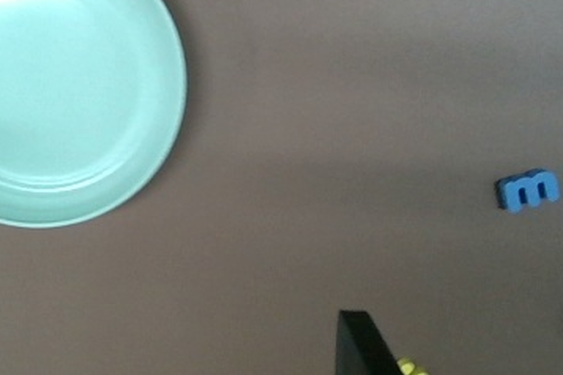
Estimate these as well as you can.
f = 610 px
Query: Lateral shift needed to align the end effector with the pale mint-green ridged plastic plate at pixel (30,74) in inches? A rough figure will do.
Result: 4 left
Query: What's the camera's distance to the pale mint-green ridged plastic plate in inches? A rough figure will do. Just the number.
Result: 16
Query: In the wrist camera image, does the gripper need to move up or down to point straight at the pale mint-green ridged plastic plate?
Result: up
